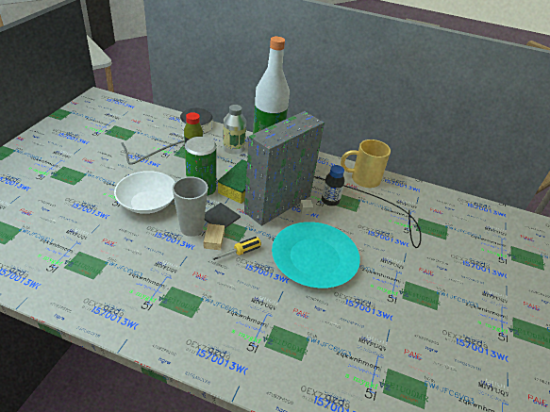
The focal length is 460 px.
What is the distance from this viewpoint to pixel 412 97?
1.352 metres

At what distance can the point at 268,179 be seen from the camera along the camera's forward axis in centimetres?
88.4

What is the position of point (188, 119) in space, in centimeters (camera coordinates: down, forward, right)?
(-19.6, 102.9, -19.6)

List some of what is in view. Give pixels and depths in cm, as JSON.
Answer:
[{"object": "box", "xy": [281, 166], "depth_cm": 89.3}, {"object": "bottle", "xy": [333, 186], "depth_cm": 99.5}, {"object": "block", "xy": [214, 237], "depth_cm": 90.1}, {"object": "bowl", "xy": [144, 191], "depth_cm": 100.4}]

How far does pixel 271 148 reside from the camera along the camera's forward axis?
2.741 feet

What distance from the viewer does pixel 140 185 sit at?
1004 millimetres

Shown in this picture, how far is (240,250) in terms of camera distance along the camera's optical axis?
2.887 feet

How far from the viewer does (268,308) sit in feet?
2.652

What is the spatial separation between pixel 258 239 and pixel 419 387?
38.5 centimetres

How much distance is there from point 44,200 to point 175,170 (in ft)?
0.944

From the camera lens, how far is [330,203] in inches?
40.42

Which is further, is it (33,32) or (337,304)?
(33,32)

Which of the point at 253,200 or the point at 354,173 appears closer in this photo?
the point at 253,200

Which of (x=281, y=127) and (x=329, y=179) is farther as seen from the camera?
(x=329, y=179)

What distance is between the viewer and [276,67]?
973 mm

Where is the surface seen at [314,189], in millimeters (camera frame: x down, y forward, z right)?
(-40, 1073, 93)

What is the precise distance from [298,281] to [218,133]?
53.3 centimetres

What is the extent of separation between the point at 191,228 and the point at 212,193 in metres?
0.138
